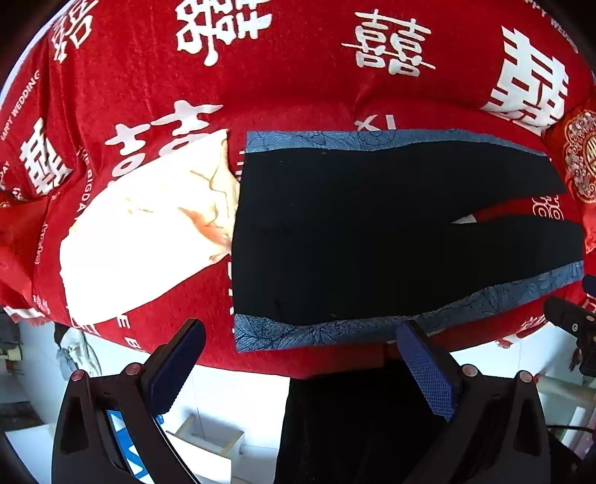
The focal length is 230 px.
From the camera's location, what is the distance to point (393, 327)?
0.900ft

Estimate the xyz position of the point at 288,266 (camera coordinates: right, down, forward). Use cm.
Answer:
(-1.4, 1.7, 30.0)

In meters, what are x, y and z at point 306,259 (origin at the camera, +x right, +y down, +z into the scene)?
(0.009, 0.008, 0.299)

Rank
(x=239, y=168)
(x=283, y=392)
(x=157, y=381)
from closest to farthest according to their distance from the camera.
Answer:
(x=157, y=381) → (x=239, y=168) → (x=283, y=392)

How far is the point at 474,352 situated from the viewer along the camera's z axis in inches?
27.93

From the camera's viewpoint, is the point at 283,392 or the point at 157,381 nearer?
the point at 157,381

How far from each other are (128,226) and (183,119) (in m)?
0.269

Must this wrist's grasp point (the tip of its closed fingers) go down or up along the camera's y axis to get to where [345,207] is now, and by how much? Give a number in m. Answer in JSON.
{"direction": "up", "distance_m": 0.099}

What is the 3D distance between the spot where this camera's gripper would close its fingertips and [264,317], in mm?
172

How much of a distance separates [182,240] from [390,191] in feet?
1.060

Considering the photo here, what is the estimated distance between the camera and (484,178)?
0.300 metres

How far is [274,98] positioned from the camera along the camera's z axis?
15.71 inches

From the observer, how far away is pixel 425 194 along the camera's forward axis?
310 mm

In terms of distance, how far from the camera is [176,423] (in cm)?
68.0

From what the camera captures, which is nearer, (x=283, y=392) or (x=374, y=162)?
(x=374, y=162)

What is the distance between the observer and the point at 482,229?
0.280 m

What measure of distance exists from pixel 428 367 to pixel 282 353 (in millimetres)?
268

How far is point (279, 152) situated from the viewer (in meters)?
0.355

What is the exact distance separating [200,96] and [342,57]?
0.293 m

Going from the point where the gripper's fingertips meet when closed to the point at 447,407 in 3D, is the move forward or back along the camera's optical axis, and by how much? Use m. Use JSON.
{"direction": "back", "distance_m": 0.076}

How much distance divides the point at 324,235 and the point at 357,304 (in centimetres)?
10.0

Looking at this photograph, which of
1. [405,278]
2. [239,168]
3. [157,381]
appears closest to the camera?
[157,381]

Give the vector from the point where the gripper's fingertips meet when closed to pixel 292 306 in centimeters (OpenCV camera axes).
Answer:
(-0.8, 3.3, 15.8)

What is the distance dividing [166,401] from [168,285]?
0.990 feet

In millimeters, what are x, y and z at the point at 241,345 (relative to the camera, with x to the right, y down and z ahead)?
(-76, 121, 281)

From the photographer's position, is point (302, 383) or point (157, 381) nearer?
point (157, 381)

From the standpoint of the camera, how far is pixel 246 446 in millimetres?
649
